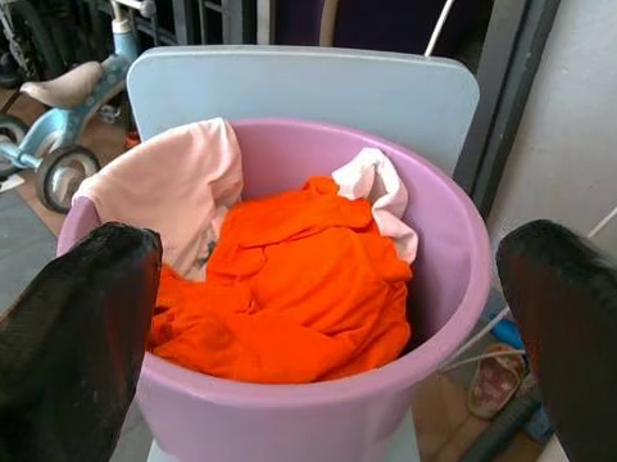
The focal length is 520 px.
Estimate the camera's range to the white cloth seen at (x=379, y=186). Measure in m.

0.517

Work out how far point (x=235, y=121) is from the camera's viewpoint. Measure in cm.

53.7

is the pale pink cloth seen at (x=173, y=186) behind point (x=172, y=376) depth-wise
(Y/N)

Y.

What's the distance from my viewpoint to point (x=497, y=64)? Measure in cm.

85.1

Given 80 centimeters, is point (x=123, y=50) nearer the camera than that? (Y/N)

N.

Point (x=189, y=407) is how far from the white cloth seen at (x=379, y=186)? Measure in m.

0.296

